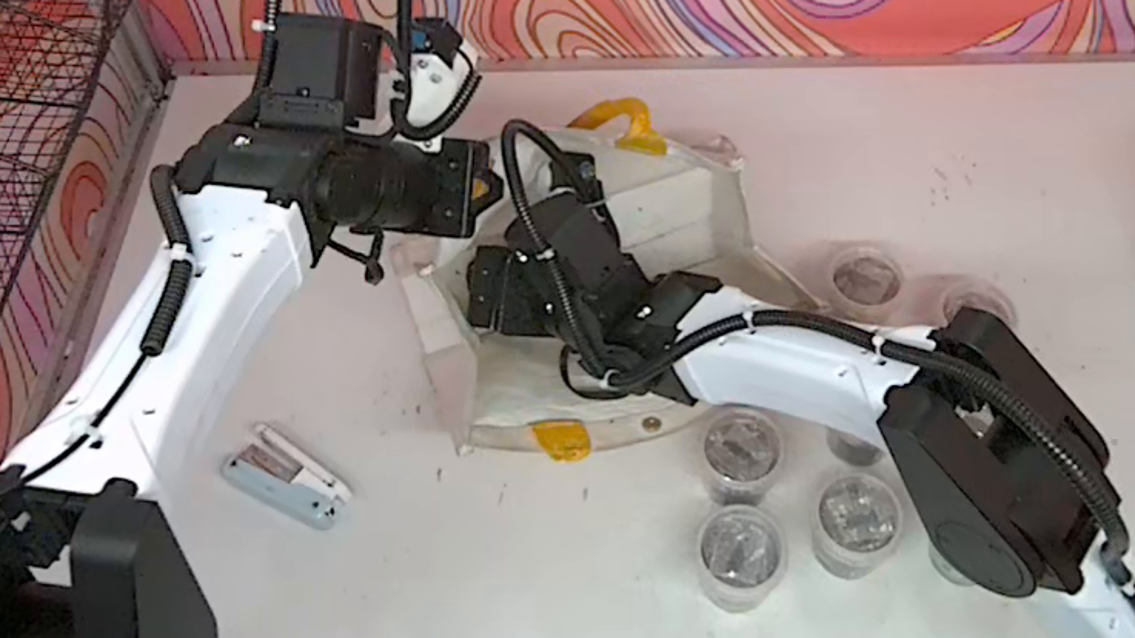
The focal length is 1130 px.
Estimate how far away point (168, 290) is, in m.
0.511
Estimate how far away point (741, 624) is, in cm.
85.7
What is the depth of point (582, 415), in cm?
85.2
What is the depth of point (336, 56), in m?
0.653
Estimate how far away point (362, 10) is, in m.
1.199
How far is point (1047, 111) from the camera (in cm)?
125.6
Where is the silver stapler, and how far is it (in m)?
(277, 475), 0.905 m
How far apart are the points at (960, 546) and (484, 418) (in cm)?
37.5
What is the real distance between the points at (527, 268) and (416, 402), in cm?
25.8
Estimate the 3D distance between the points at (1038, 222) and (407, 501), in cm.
64.9
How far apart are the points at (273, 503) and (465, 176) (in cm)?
35.5
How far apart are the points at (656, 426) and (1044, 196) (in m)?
0.502
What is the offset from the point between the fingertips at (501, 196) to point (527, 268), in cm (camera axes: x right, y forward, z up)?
2.7, -7.2, -4.8
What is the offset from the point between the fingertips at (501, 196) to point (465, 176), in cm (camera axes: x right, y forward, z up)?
-1.0, -10.7, 1.5
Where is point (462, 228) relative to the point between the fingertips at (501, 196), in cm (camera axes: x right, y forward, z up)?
-1.1, -10.9, -1.9
